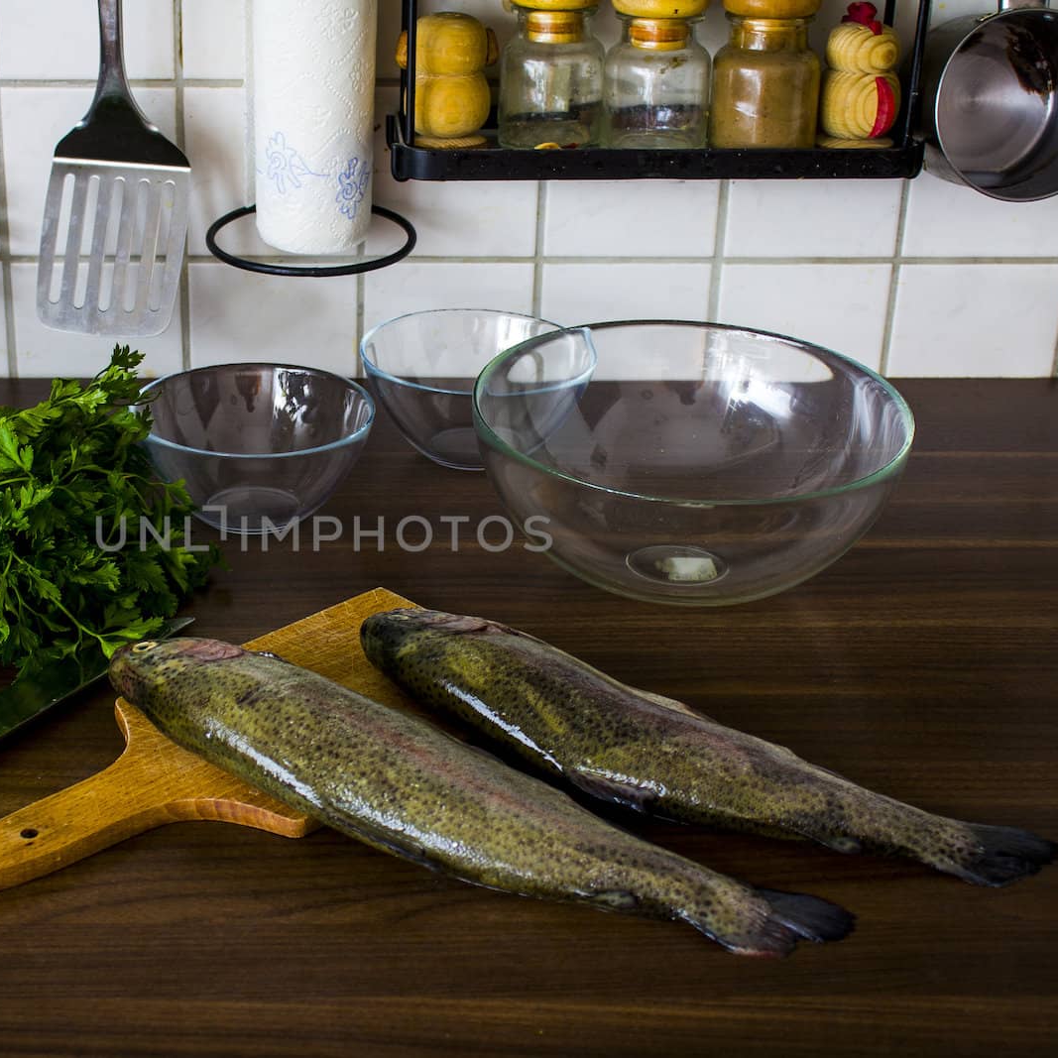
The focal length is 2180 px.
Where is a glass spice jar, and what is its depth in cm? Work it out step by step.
Location: (764, 84)
Opposite edges: (757, 146), (774, 18)
Size in the image = sqrt((774 - 757)^2 + (146 - 18)^2) = 129 px
Actual size ≈ 8.1 cm
Depth = focal length * actual size / size in the image = 2180 * 8.1 / 129 = 136.9 cm
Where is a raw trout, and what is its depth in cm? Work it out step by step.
Location: (435, 796)
Opposite edges: (111, 663), (841, 936)
Size in the image = sqrt((841 - 111)^2 + (936 - 663)^2) = 779 px
Actual size ≈ 36.6 cm
Depth = focal length * actual size / size in the image = 2180 * 36.6 / 779 = 102.4 cm
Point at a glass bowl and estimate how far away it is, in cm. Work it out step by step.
Location: (693, 457)
Opposite edges: (484, 451), (903, 463)
Size in the image = sqrt((903 - 484)^2 + (463 - 451)^2) = 419 px
Actual size ≈ 25.6 cm
Depth = focal length * actual size / size in the image = 2180 * 25.6 / 419 = 133.2 cm
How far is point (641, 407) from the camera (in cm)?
138.5
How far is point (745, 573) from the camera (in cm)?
119.6
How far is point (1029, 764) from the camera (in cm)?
109.4
